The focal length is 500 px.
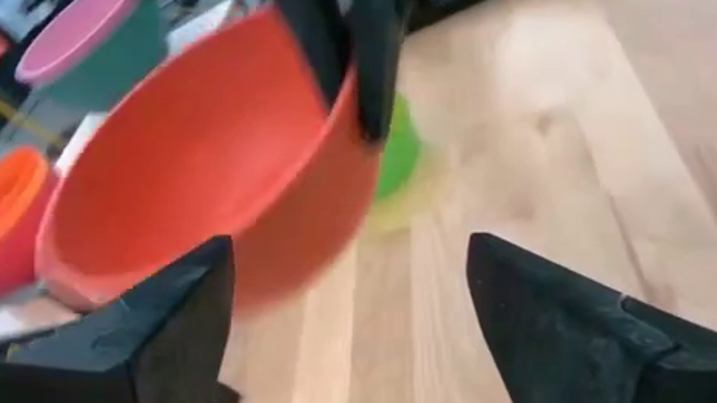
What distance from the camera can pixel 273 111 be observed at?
22.3cm

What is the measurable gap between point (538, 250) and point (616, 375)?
291 millimetres

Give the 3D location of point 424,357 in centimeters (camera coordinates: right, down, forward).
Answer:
(4.2, 10.2, 33.9)

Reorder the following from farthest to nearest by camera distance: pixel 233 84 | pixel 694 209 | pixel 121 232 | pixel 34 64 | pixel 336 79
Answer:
1. pixel 34 64
2. pixel 694 209
3. pixel 233 84
4. pixel 121 232
5. pixel 336 79

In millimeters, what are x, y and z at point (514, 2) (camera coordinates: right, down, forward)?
(163, -211, 536)

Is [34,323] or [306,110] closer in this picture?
[306,110]

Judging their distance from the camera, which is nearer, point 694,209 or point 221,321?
point 221,321

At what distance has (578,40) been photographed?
17.76 inches

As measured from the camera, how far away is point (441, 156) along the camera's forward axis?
447 millimetres

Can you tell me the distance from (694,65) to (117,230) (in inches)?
15.69

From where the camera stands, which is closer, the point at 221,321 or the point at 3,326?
the point at 221,321

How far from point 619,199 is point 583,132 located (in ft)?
0.230

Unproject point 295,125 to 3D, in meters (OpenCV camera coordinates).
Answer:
(-0.028, -0.033, 0.217)

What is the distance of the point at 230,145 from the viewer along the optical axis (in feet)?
0.749

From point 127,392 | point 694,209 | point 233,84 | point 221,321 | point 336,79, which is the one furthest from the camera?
point 694,209

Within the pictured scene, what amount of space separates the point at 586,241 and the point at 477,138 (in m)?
0.139

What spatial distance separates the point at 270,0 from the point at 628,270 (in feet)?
0.872

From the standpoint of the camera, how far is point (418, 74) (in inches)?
21.31

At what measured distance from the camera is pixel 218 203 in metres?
0.221

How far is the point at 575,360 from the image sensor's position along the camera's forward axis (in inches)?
2.98

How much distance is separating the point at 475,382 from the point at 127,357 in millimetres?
288

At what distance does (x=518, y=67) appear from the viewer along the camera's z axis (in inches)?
18.45

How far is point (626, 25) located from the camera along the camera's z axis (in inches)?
17.11
